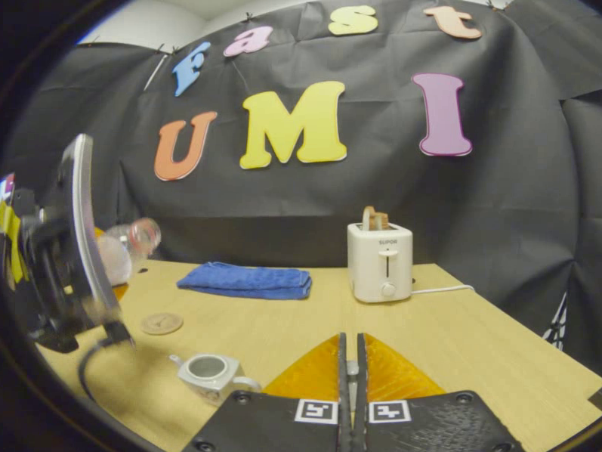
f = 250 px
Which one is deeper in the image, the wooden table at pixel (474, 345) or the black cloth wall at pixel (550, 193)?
black cloth wall
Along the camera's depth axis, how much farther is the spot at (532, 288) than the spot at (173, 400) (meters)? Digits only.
0.292
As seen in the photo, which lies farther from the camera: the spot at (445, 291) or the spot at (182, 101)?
spot at (182, 101)
